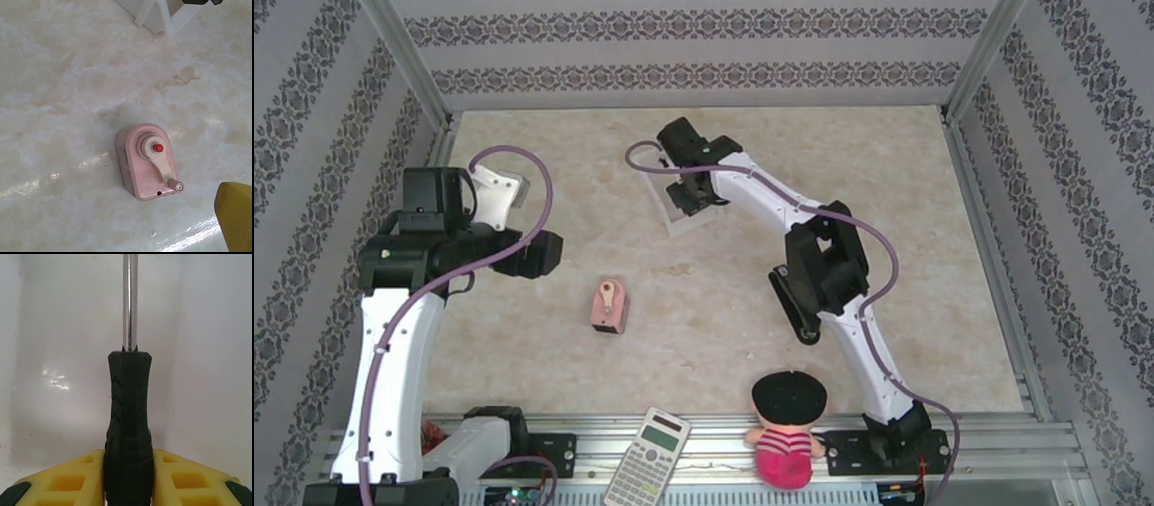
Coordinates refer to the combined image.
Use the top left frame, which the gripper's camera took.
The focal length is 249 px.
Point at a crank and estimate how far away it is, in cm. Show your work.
Pixel: (148, 161)
Endpoints: (138, 125), (157, 198)
Apparent span = √((157 - 138)² + (198 - 125)²) = 75 px
Real span ≈ 8.8 cm
Depth = focal length · real span / apparent span = 249 · 8.8 / 75 = 29.2 cm
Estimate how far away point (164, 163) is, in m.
0.271
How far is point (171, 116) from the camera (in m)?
0.374
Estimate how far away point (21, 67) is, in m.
0.373
